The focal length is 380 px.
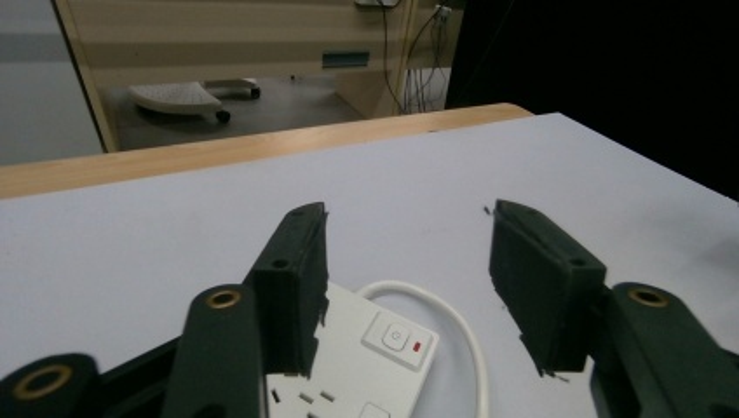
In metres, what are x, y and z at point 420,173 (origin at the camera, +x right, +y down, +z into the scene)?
(0.060, -0.042, 0.445)

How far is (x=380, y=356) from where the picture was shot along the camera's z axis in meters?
0.222

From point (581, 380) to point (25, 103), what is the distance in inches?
58.25

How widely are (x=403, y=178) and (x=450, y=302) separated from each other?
0.580ft

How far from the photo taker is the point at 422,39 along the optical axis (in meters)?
1.695

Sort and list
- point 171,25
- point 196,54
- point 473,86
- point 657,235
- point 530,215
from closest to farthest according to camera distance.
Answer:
point 530,215 → point 657,235 → point 171,25 → point 196,54 → point 473,86

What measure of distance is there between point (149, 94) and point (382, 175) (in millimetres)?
1643

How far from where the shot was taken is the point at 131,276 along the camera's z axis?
276 mm

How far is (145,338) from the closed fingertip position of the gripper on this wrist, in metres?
0.210

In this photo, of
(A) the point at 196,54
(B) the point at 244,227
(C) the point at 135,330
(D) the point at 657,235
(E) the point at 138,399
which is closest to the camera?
(E) the point at 138,399

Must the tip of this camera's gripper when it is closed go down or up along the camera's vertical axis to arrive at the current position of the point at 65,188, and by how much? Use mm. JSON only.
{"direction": "up", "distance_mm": 27}

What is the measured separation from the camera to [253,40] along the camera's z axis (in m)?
1.364

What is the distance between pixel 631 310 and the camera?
0.062 m

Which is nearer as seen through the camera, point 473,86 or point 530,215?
point 530,215

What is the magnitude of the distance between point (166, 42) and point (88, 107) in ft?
1.053

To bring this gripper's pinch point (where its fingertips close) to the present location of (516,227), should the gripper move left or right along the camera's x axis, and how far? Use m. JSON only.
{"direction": "right", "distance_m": 0.025}

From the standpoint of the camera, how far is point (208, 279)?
0.281 metres

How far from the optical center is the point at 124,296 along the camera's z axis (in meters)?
0.261

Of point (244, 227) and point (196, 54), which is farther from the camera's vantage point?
point (196, 54)

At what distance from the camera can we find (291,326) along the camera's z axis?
7.5cm

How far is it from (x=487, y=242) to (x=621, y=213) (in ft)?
0.627

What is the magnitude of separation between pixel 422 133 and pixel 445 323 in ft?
1.159

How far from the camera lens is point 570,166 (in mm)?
508

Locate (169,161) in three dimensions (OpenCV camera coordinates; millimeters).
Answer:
(-226, -55, 426)

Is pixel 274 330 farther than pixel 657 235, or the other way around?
pixel 657 235

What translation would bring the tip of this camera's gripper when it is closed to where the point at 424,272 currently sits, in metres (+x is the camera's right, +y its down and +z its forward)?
(0.036, 0.045, 0.202)

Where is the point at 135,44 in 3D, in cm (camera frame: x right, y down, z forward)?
(-74.6, -52.4, 119.1)
